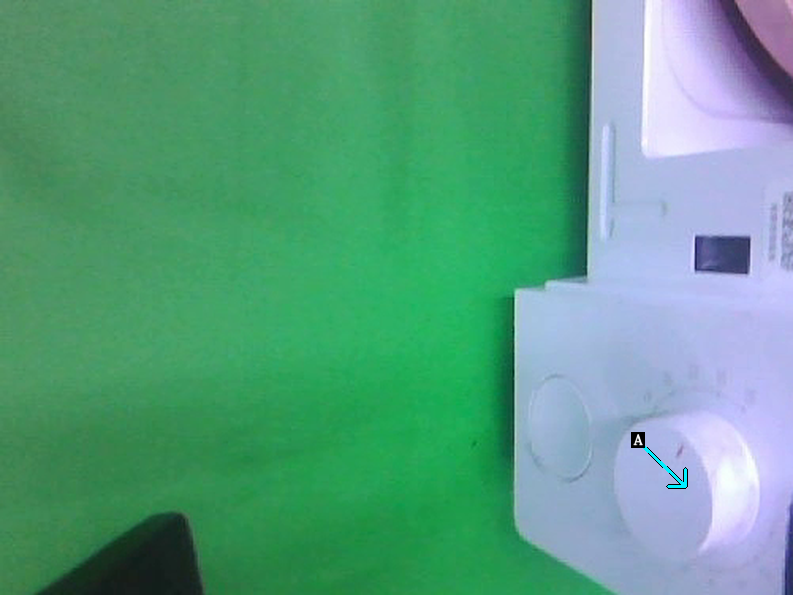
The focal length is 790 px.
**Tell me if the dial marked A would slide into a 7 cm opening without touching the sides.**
yes

